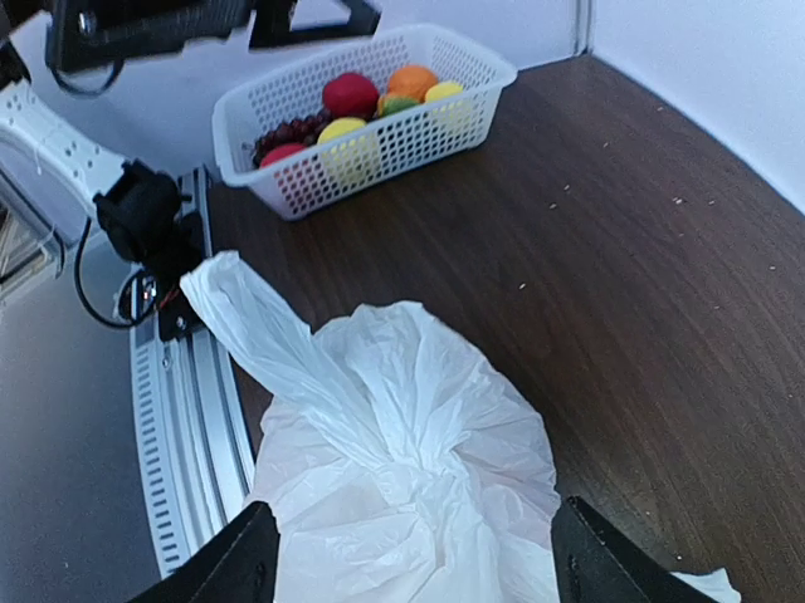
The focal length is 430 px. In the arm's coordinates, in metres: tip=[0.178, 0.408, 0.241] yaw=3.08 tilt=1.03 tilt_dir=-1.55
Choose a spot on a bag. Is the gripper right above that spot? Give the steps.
Bag: pixel (406, 476)
Going straight down, the gripper lands at: (441, 541)
Gap right in the image ≈ -0.016 m
Gap up in the image ≈ 0.030 m
Image right, in the arm's axes = (cos(yaw), sin(yaw)) = (cos(3.08), sin(3.08)) = (-0.998, 0.062)
Image up, in the arm's axes = (-sin(yaw), cos(yaw)) = (-0.062, -0.998)
Move = gap right × image right + gap up × image up = -0.016 × (-0.998, 0.062) + 0.030 × (-0.062, -0.998) = (0.014, -0.031) m
Goal = tip + move = (0.178, 0.408) + (0.014, -0.031) = (0.192, 0.377) m
Distance to move = √(0.014² + (-0.031)²) = 0.034 m
Lined up (within 0.02 m)? 0.034 ≥ 0.02, so no
